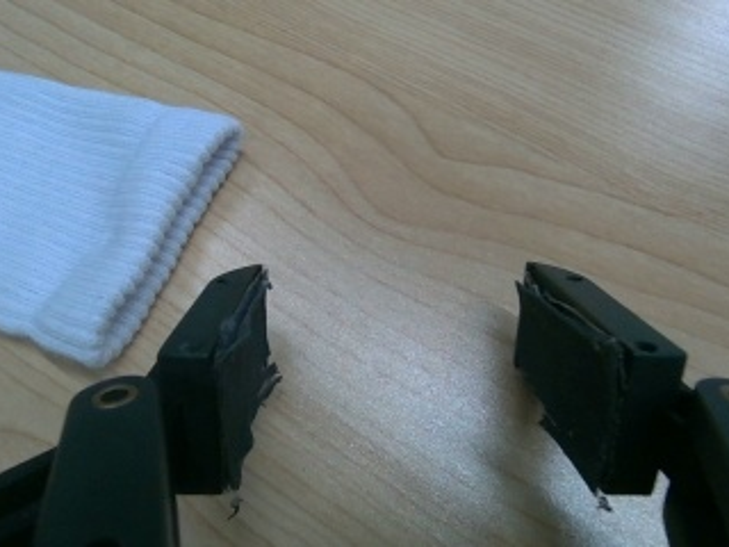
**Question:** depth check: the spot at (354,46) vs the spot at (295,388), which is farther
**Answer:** spot at (354,46)

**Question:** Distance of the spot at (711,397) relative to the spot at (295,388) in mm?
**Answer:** 75

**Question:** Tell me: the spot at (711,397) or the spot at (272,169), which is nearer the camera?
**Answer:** spot at (711,397)

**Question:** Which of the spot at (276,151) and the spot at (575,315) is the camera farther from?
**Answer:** spot at (276,151)

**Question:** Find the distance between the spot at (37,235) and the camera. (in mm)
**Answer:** 121

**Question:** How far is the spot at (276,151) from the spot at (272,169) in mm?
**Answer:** 6

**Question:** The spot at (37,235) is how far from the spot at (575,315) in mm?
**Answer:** 124

